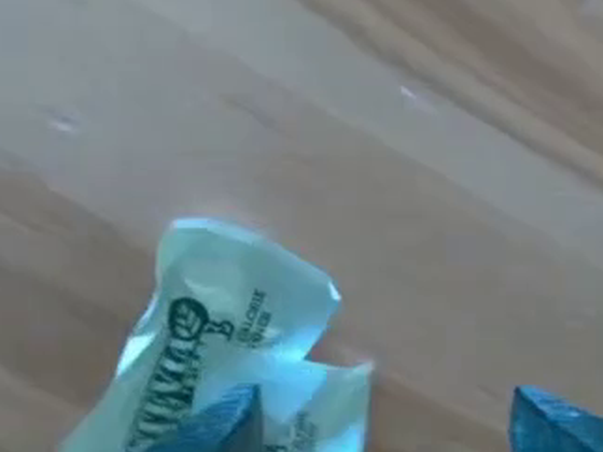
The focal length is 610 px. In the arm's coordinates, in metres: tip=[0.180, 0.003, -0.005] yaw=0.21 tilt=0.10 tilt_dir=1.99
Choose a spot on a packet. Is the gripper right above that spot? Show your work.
Packet: pixel (241, 299)
Going straight down, the gripper lands at: (389, 386)
Offset right in the picture: about -0.028 m
Offset up in the picture: about 0.018 m
Picture right, in the arm's axes = (cos(yaw), sin(yaw)) = (cos(0.21), sin(0.21)) = (0.978, 0.208)
Picture up, in the arm's axes = (-sin(yaw), cos(yaw)) = (-0.208, 0.978)
Move = offset right * picture right + offset up * picture up = -0.028 * (0.978, 0.208) + 0.018 * (-0.208, 0.978) = (-0.031, 0.012) m
New position = tip + move = (0.180, 0.003) + (-0.031, 0.012) = (0.149, 0.015) m
Distance to move = sqrt((-0.031)^2 + 0.012^2) = 0.033 m
Lined up (within 0.02 m)? 0.033 >= 0.02, so no
